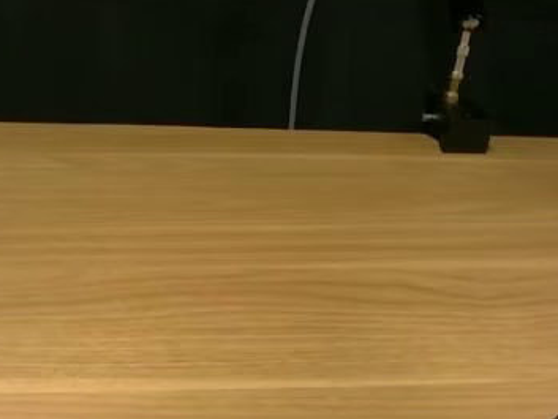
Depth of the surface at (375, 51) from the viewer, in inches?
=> Around 26.4 inches.
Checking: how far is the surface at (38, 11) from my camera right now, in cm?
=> About 59.6 centimeters.
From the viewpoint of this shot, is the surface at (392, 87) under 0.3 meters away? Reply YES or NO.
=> NO.
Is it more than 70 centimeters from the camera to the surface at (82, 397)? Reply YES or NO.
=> NO.
